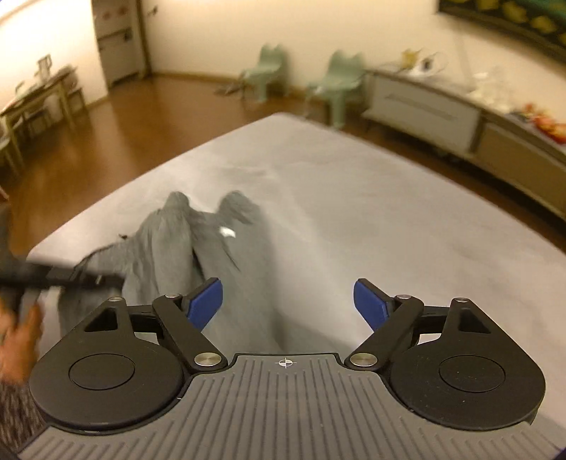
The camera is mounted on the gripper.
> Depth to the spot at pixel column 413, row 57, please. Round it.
1.1 metres
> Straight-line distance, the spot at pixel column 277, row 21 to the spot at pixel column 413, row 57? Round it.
1.2 metres
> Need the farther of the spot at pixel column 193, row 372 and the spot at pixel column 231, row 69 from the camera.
the spot at pixel column 231, row 69
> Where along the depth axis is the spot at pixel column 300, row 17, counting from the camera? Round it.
1.5 metres
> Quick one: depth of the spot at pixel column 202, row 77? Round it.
2.8 metres
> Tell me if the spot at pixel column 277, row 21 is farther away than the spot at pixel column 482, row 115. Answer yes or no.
yes
